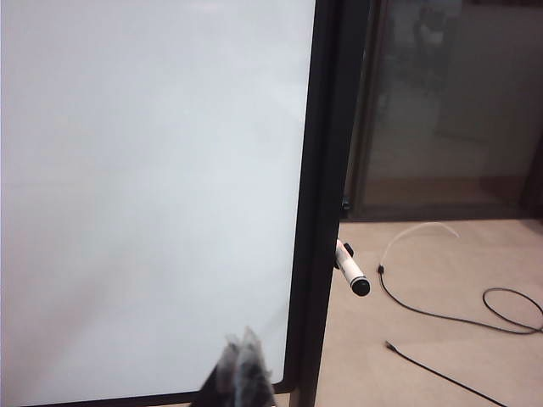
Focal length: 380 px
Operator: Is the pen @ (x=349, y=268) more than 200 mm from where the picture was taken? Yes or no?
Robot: yes
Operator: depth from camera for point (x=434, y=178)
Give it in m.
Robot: ~2.139 m
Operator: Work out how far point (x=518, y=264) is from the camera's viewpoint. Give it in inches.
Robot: ~73.8 in
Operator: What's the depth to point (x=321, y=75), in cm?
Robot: ~29.4 cm
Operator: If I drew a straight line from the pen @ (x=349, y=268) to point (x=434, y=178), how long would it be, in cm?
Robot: ~198.5 cm
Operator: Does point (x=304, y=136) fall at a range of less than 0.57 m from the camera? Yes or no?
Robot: yes
